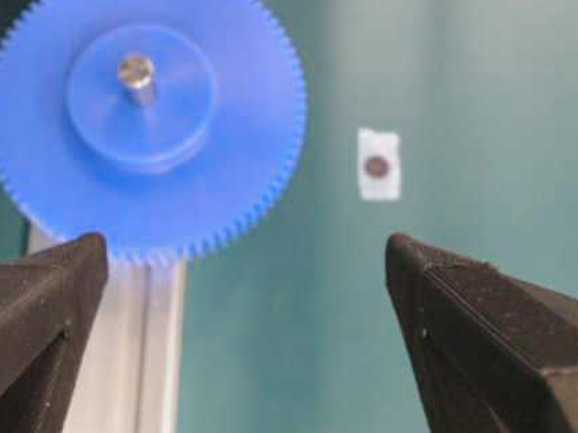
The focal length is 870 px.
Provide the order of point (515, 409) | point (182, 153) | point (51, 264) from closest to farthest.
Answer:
point (515, 409) < point (51, 264) < point (182, 153)

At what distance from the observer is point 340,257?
1.291ft

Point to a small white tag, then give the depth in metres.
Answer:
(377, 163), 0.407 metres

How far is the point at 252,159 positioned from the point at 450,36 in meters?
0.145

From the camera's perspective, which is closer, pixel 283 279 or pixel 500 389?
pixel 500 389

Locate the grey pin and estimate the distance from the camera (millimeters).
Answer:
(138, 74), 319 millimeters

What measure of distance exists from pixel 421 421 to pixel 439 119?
142mm

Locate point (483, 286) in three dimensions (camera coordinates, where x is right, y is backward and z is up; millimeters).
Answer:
(28, -128, -10)

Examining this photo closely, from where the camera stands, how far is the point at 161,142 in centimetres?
33.3

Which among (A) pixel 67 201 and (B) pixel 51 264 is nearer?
(B) pixel 51 264

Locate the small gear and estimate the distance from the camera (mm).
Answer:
(144, 108), 336 mm

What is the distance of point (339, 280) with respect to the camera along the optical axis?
0.390m

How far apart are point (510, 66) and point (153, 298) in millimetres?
206

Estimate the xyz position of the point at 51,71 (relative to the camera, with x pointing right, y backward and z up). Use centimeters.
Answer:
(-9.5, -34.7, 5.8)

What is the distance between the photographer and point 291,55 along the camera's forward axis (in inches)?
13.91

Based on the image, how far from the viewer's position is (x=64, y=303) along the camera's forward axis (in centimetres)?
13.8

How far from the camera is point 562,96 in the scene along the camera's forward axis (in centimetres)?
42.4

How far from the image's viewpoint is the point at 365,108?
16.35 inches

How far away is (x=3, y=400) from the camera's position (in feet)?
0.437

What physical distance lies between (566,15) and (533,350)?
372mm
